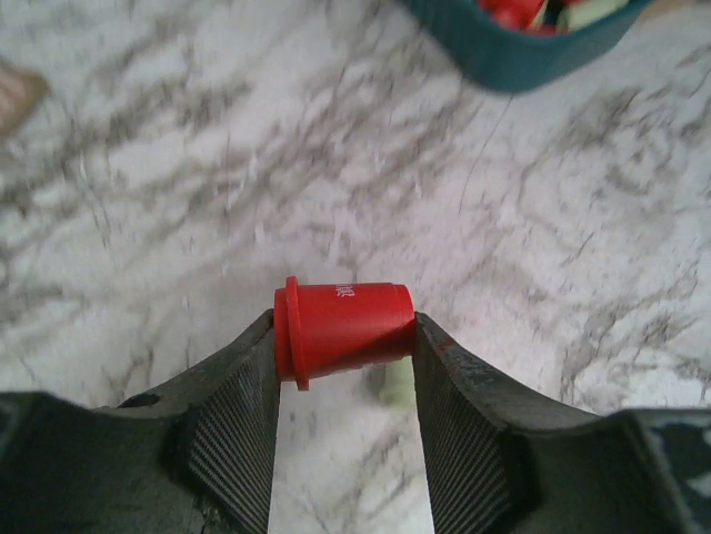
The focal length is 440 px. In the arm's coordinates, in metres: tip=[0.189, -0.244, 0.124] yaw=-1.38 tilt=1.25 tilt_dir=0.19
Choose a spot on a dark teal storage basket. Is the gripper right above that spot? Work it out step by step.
Dark teal storage basket: at (509, 61)
Where the gripper would land: (336, 320)
Gap right in the image: about 0.112 m
Gap up in the image: about 0.202 m
Image right, in the arm's axes = (cos(yaw), sin(yaw)) = (cos(-1.38), sin(-1.38)) = (0.190, -0.982)
Image up, in the arm's axes = (-sin(yaw), cos(yaw)) = (0.982, 0.190)
Move = gap right * image right + gap up * image up = 0.112 * (0.190, -0.982) + 0.202 * (0.982, 0.190) = (0.220, -0.072) m
Goal = tip + move = (0.189, -0.244) + (0.220, -0.072) = (0.409, -0.316) m
Length of the move = sqrt(0.220^2 + (-0.072)^2) = 0.231 m
Lined up (within 0.02 m)? 0.231 >= 0.02, so no
